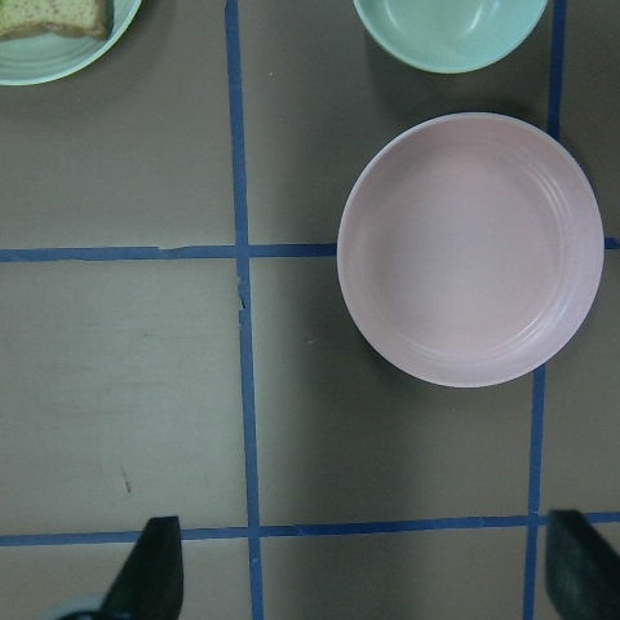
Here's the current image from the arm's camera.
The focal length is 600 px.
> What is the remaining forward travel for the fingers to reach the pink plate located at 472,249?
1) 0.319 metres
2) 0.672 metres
1)
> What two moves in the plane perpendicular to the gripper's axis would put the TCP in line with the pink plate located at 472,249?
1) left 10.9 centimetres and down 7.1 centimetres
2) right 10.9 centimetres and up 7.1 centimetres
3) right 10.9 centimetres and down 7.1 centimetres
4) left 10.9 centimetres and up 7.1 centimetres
2)
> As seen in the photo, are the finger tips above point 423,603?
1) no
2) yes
2)
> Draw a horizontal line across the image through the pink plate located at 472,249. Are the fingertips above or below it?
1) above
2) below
2)
